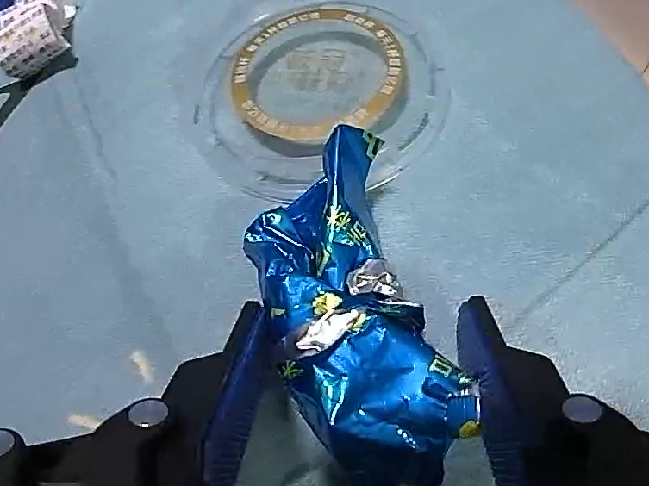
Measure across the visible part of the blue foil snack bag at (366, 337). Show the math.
Actual size ≈ 3.4 cm
Edges: (278, 371), (424, 315)
Size in the image = sqrt((424 - 278)^2 + (371 - 315)^2) = 156 px
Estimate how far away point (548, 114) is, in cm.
16.2
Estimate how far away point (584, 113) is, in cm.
16.1
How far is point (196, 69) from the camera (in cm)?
18.6
